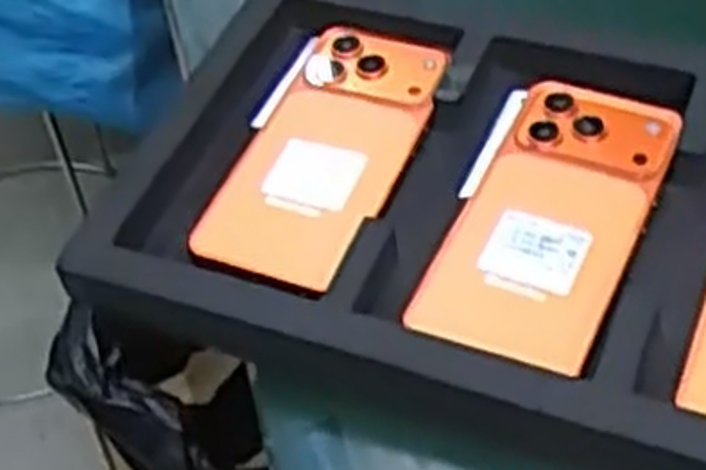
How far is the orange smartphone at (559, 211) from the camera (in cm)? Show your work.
Opposite edges: (601, 92), (487, 353)
Real size across the line of sight: about 12.4 cm
Size in the image = sqrt((601 - 487)^2 + (353 - 92)^2) = 285 px
Focal length: about 1270 px
Depth = focal length * real size / size in the image = 1270 * 12.4 / 285 = 55.3 cm
